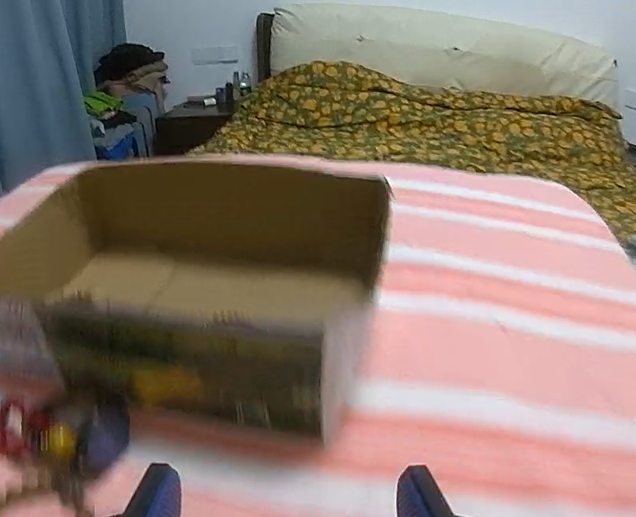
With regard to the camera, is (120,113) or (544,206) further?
(120,113)

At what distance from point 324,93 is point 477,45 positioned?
2.473 feet

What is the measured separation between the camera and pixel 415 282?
16.71 inches

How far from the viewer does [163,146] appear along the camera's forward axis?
2.402 metres

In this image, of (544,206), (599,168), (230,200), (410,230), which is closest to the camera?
(230,200)

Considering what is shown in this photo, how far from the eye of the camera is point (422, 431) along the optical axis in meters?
0.280

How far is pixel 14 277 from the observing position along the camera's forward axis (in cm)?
35.4

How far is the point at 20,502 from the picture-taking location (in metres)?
0.221

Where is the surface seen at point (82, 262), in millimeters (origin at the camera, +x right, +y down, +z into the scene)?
(-230, -3, 441)

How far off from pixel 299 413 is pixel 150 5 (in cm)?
270.8

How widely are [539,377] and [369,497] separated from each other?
0.163 meters

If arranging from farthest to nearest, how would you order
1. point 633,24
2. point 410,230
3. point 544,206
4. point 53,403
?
point 633,24, point 544,206, point 410,230, point 53,403

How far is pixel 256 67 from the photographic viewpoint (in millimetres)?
2409

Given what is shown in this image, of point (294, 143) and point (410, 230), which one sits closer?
point (410, 230)

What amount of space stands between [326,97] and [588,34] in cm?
137.7

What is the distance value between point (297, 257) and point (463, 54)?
1.974 meters

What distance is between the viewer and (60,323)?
26.5cm

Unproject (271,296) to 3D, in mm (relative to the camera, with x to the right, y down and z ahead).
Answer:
(-38, 31, 399)

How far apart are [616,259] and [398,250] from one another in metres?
0.262

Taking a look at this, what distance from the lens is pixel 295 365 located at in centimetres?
24.4

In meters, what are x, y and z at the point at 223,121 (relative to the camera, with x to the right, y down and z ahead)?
(-0.447, -0.679, 2.295)

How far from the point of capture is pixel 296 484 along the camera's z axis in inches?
9.73

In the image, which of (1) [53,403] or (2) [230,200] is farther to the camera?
(2) [230,200]
